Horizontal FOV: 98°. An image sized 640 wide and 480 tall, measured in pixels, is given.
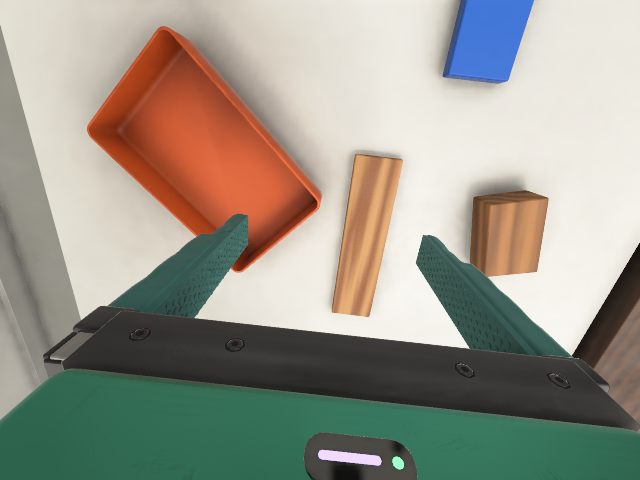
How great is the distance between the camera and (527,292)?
378 mm

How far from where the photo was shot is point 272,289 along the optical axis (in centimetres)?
39.8

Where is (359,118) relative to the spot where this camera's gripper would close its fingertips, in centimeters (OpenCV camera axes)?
(3.4, -13.5, 9.9)

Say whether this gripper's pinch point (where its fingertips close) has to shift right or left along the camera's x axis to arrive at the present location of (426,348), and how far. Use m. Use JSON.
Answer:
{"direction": "right", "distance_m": 0.019}

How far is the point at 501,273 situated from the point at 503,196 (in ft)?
0.295

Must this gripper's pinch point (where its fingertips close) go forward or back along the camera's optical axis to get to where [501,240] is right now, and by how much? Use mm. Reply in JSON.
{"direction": "forward", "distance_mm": 102}

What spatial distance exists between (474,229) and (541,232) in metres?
0.065

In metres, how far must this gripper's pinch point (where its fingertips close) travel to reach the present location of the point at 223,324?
0.139

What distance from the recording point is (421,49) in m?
0.280

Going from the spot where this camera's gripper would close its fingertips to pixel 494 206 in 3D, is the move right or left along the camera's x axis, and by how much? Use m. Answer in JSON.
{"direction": "right", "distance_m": 0.177}

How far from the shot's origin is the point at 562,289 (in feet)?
1.224

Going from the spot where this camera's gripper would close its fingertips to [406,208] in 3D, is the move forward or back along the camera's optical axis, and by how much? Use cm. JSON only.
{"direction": "forward", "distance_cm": 13.5}

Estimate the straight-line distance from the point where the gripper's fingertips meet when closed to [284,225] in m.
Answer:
0.159

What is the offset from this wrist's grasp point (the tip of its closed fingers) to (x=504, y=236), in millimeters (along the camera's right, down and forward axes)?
(196, -4, 100)

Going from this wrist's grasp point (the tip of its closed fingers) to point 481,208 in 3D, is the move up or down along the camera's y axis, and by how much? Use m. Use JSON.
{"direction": "up", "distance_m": 0.036}

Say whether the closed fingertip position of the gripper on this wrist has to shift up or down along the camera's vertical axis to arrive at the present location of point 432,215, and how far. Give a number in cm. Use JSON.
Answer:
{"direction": "up", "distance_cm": 3.0}

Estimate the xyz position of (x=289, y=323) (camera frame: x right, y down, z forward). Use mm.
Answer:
(-46, 127, 419)

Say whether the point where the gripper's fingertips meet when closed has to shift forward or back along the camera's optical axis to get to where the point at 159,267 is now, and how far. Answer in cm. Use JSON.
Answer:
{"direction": "back", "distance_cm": 8.7}

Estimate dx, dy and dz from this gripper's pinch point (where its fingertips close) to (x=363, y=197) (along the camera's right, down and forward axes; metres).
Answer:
(0.042, -0.051, 0.122)

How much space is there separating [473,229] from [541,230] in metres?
0.066
